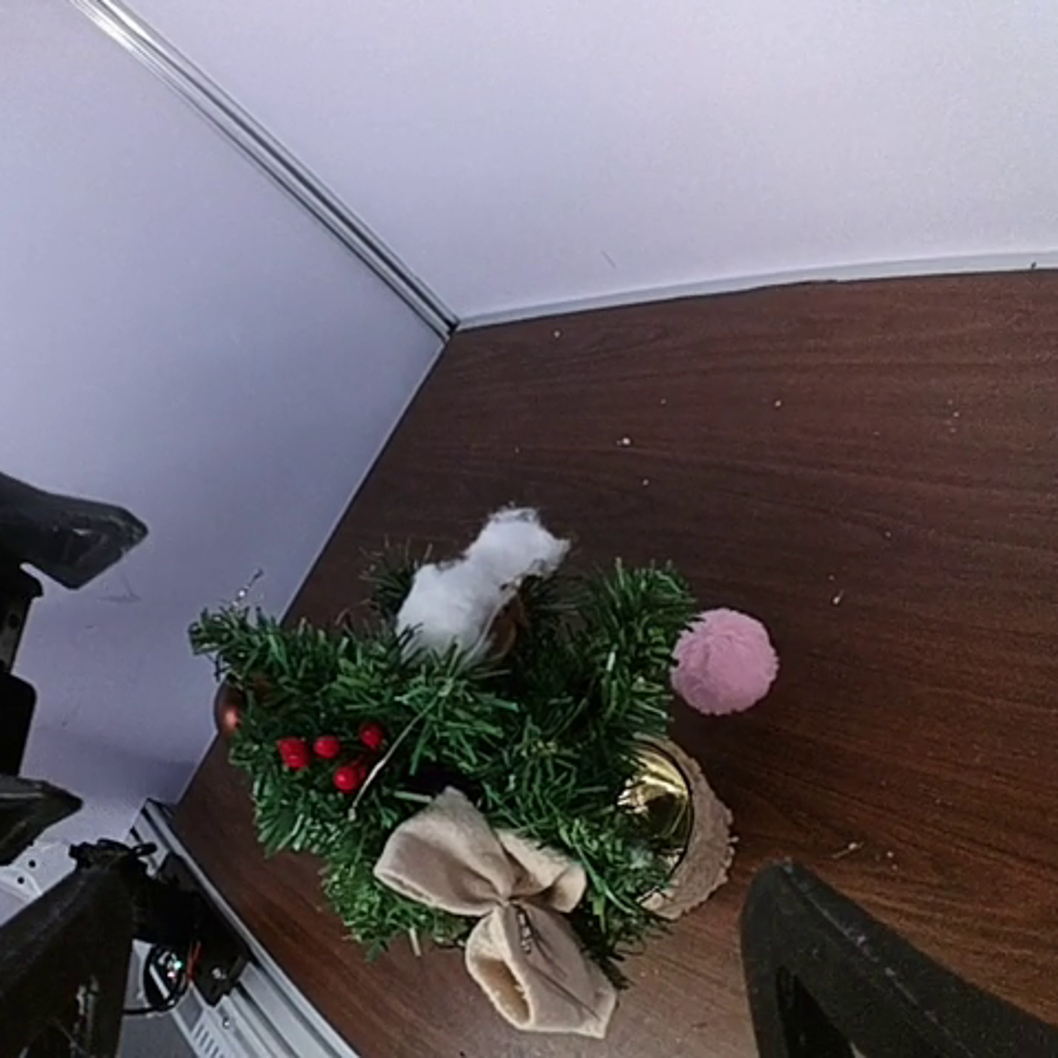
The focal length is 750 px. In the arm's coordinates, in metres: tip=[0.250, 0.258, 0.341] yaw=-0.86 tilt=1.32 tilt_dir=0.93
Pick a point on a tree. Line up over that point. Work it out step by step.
Tree: pixel (468, 730)
Spot straight below the gripper: (874, 1014)
Offset right in the picture ≈ -0.054 m
Offset up in the picture ≈ 0.092 m
Picture right, in the arm's axes = (cos(yaw), sin(yaw)) = (cos(-0.86), sin(-0.86)) = (0.652, -0.758)
Picture up, in the arm's axes = (-sin(yaw), cos(yaw)) = (0.758, 0.652)
Move = offset right * picture right + offset up * picture up = -0.054 * (0.652, -0.758) + 0.092 * (0.758, 0.652) = (0.035, 0.101) m
Goal = tip + move = (0.250, 0.258) + (0.035, 0.101) = (0.285, 0.359) m
Distance to move = sqrt(0.035^2 + 0.101^2) = 0.107 m
Lined up before the move (within 0.02 m)? 0.107 >= 0.02, so no
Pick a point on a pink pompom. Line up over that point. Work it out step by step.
Pink pompom: pixel (724, 662)
Spot straight below the gripper: (874, 1014)
Offset right in the picture ≈ -0.012 m
Offset up in the picture ≈ 0.190 m
Picture right, in the arm's axes = (cos(yaw), sin(yaw)) = (cos(-0.86), sin(-0.86)) = (0.652, -0.758)
Picture up, in the arm's axes = (-sin(yaw), cos(yaw)) = (0.758, 0.652)
Move = offset right * picture right + offset up * picture up = -0.012 * (0.652, -0.758) + 0.190 * (0.758, 0.652) = (0.136, 0.133) m
Goal = tip + move = (0.250, 0.258) + (0.136, 0.133) = (0.386, 0.391) m
Distance to move = sqrt(0.136^2 + 0.133^2) = 0.190 m
Lined up before the move (within 0.02 m)? 0.190 >= 0.02, so no
